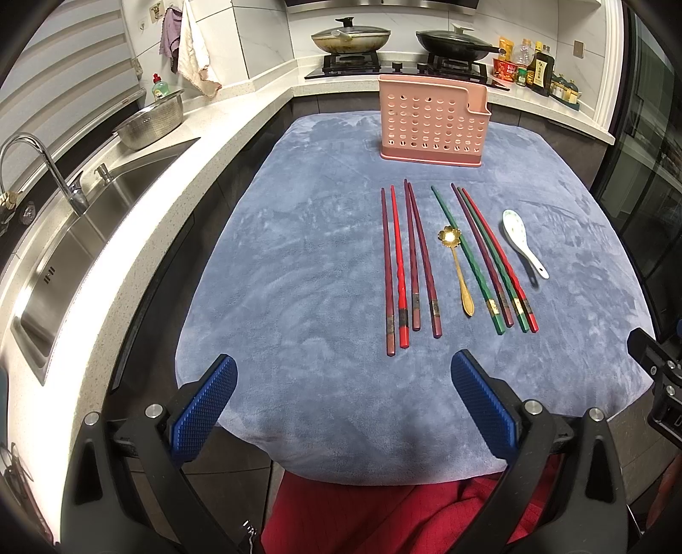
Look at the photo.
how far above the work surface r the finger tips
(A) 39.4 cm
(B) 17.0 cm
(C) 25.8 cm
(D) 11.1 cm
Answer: (D) 11.1 cm
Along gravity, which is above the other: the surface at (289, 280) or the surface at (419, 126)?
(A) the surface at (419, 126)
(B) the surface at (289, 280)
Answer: (A) the surface at (419, 126)
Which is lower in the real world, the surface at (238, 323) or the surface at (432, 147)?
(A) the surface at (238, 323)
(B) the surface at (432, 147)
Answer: (A) the surface at (238, 323)
